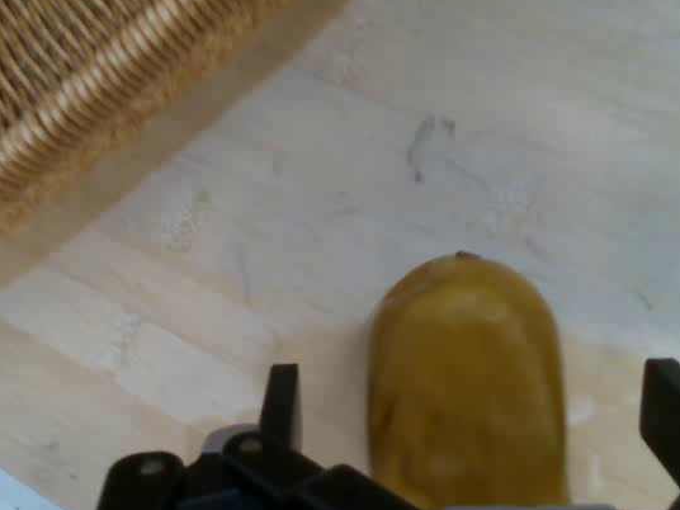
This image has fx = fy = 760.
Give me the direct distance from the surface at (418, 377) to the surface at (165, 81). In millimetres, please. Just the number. 105
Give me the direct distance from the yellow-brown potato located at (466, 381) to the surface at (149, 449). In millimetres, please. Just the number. 118
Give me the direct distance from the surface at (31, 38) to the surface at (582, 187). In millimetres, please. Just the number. 193
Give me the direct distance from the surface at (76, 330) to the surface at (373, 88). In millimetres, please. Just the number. 131
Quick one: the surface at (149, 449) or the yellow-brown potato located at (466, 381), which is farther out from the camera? surface at (149, 449)
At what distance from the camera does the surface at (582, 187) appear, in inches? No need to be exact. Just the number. 9
